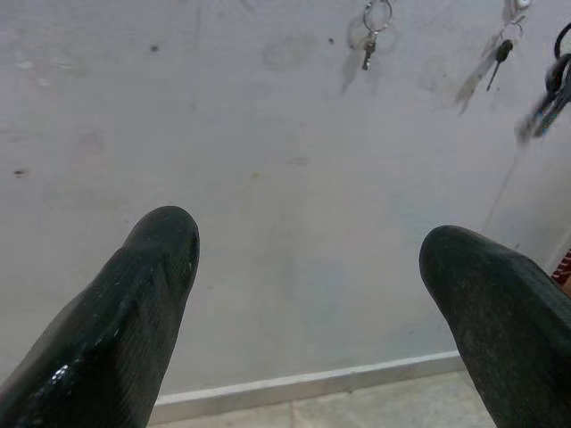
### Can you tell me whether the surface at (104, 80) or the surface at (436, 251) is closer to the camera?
The surface at (436, 251)

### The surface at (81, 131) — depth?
51 centimetres

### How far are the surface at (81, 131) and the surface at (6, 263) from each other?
27 centimetres

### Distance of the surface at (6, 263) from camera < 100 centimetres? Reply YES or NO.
YES

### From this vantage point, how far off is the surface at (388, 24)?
56 centimetres

